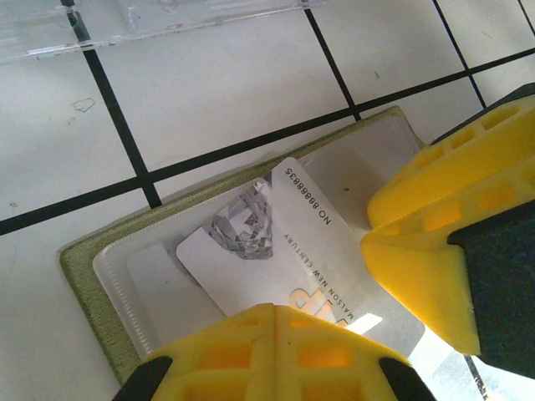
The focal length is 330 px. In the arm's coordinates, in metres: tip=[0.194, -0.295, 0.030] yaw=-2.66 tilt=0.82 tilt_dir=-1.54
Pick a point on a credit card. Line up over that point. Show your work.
Credit card: at (267, 242)
Spot straight below the gripper: (242, 316)
Gap right in the image ≈ 0.005 m
Gap up in the image ≈ 0.025 m
Image right, in the arm's axes = (cos(yaw), sin(yaw)) = (cos(-2.66), sin(-2.66)) = (-0.886, -0.463)
Image up, in the arm's axes = (-sin(yaw), cos(yaw)) = (0.463, -0.886)
Move = gap right × image right + gap up × image up = 0.005 × (-0.886, -0.463) + 0.025 × (0.463, -0.886) = (0.007, -0.024) m
Target = tip + move = (0.194, -0.295) + (0.007, -0.024) = (0.201, -0.319) m
Length of the move = √(0.007² + (-0.024)²) = 0.025 m
Lined up to begin with (within 0.02 m)? 0.025 ≥ 0.02, so no
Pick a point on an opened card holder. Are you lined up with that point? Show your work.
Opened card holder: at (81, 269)
Spot straight below the gripper: (242, 316)
Gap right in the image ≈ -0.051 m
Gap up in the image ≈ 0.014 m
Image right, in the arm's axes = (cos(yaw), sin(yaw)) = (cos(-2.66), sin(-2.66)) = (-0.886, -0.463)
Image up, in the arm's axes = (-sin(yaw), cos(yaw)) = (0.463, -0.886)
Move = gap right × image right + gap up × image up = -0.051 × (-0.886, -0.463) + 0.014 × (0.463, -0.886) = (0.052, 0.011) m
Target = tip + move = (0.194, -0.295) + (0.052, 0.011) = (0.246, -0.284) m
Length of the move = √(0.052² + 0.011²) = 0.053 m
Lined up (within 0.02 m)? 0.053 ≥ 0.02, so no
